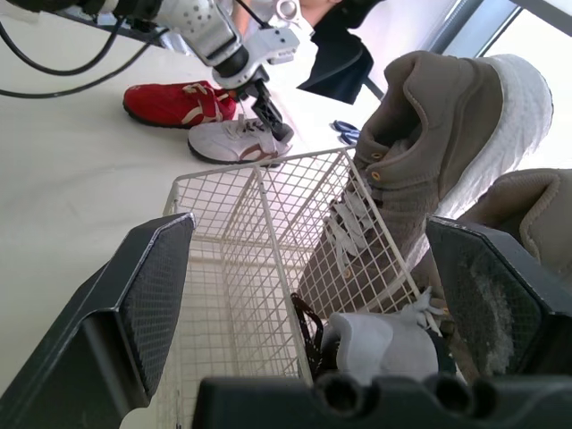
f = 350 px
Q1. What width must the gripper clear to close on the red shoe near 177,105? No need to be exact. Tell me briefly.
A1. A grasp on the red shoe near 177,105 requires a jaw opening of about 65 mm.

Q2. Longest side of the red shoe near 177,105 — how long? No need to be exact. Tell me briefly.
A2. The physical length of the red shoe near 177,105 comes to roughly 157 mm.

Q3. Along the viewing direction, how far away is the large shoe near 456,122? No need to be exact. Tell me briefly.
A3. The large shoe near 456,122 has a depth from the camera of 233 mm.

